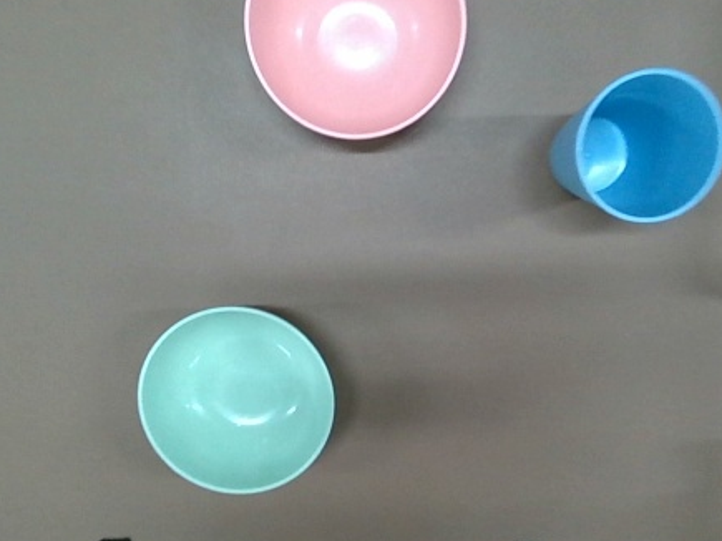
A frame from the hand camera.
Query: Looking at this photo, what's the depth of the surface at <254, 292>? No need to be exact. Answer in a sentence.
Result: I'd estimate 0.48 metres.
Query: Locate the pale green bowl and estimate the distance from the camera (m).
Result: <236, 400>, 0.49 metres
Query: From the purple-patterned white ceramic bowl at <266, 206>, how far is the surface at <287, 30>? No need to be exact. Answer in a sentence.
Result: I'd need a view that shows the purple-patterned white ceramic bowl, and this one doesn't.
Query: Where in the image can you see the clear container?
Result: I can't answer that: there isn't a clear container in the photo.
